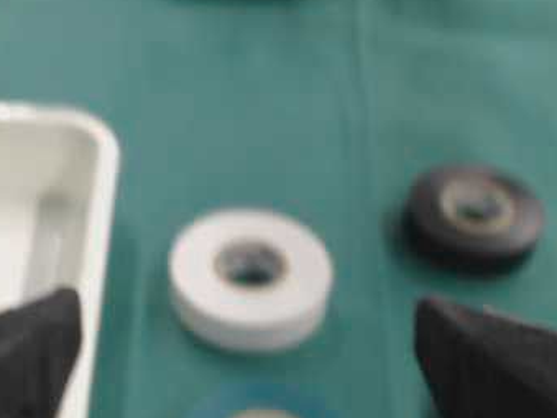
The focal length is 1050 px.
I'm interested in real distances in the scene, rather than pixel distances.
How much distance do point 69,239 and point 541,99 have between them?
1.051 feet

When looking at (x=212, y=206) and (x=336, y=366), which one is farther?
(x=212, y=206)

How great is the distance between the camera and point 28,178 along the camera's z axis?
532 mm

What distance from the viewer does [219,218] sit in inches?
20.27

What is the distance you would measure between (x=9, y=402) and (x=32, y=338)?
11 mm

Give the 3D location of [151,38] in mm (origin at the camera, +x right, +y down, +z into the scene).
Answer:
(-81, -109, 672)

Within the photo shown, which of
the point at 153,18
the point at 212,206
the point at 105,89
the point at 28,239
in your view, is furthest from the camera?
the point at 153,18

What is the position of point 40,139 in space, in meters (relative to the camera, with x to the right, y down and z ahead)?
(-0.119, -0.035, 0.523)

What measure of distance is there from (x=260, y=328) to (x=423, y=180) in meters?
0.145

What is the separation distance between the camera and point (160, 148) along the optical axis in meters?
0.585

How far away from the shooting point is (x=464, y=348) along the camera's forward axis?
0.150 metres

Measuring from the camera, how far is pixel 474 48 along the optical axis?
0.704 m

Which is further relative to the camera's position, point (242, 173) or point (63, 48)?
point (63, 48)

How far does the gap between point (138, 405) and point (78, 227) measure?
3.81 inches

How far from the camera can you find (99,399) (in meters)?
0.445

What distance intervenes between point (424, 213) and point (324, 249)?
0.179 feet

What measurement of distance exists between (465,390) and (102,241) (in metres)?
0.328

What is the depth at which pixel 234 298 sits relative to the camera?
0.473m

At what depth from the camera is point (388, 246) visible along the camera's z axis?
0.543 metres

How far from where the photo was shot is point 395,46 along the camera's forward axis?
0.696 metres

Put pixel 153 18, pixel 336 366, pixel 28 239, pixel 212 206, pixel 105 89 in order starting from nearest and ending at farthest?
pixel 336 366 → pixel 28 239 → pixel 212 206 → pixel 105 89 → pixel 153 18

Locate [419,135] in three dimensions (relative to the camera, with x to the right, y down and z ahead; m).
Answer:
(0.083, -0.043, 0.621)
